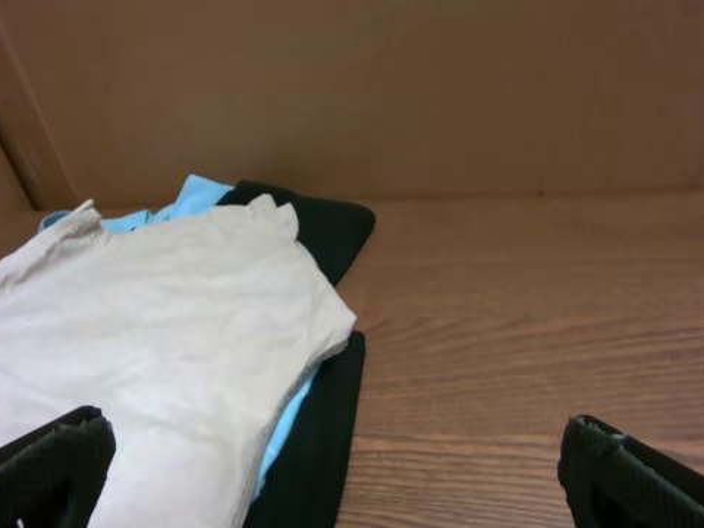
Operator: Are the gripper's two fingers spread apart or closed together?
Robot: Spread apart
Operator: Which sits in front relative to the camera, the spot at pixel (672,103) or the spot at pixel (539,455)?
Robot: spot at pixel (539,455)
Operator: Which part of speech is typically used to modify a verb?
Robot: An adverb
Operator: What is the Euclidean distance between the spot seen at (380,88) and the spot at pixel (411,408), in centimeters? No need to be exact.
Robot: 36
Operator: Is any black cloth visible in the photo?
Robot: Yes, it is.
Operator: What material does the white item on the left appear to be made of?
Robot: Fabric
